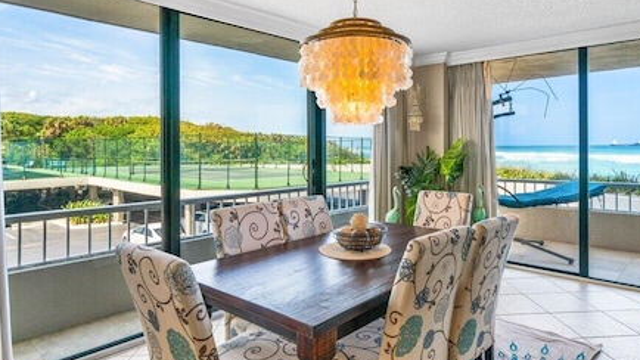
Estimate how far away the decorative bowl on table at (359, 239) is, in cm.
220.3
